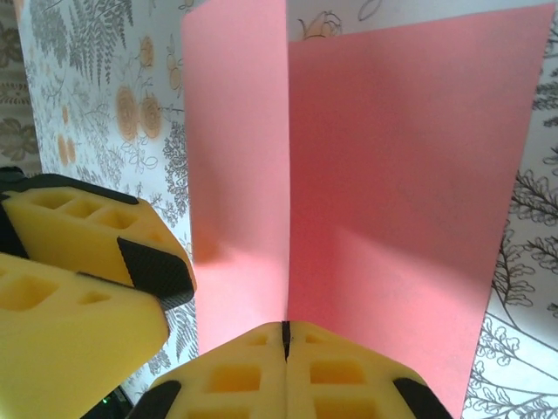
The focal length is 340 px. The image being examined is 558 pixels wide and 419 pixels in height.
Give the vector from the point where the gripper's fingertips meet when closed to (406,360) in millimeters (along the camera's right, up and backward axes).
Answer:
(42, -17, -24)

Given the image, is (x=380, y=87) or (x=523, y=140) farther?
(x=380, y=87)

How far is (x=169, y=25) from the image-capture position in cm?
18.9

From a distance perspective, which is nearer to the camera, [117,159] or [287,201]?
[287,201]

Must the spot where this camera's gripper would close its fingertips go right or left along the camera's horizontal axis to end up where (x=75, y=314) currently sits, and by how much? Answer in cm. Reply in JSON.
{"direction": "left", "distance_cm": 4.5}

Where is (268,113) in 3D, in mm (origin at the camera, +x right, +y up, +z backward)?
(-5, 40, -143)

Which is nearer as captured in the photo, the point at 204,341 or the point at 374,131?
the point at 374,131

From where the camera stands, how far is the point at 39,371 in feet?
0.222

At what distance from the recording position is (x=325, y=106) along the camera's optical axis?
0.123 meters

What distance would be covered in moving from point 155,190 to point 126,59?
93 millimetres

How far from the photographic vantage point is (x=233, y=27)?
0.491 ft

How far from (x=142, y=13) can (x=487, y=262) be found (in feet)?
0.748

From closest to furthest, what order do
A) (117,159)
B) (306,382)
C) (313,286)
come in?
(306,382) → (313,286) → (117,159)

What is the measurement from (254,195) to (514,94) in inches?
4.16

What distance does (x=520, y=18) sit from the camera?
0.079 m

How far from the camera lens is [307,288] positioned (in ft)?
0.481

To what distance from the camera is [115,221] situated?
11.4 cm

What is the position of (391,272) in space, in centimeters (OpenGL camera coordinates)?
(3.8, -2.2, -11.6)

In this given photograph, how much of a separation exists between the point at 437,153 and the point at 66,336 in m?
0.103

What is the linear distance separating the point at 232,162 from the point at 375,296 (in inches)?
3.58

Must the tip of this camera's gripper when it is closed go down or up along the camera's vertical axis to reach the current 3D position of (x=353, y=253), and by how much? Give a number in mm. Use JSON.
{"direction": "up", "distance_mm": 19}

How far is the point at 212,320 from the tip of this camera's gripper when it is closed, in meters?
0.128

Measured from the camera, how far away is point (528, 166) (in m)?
0.083

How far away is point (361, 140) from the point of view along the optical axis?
0.378 ft

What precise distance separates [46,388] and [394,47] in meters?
0.123

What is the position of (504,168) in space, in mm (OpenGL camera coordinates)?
(57, 10, -87)

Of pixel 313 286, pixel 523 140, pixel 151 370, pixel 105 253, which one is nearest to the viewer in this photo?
pixel 523 140
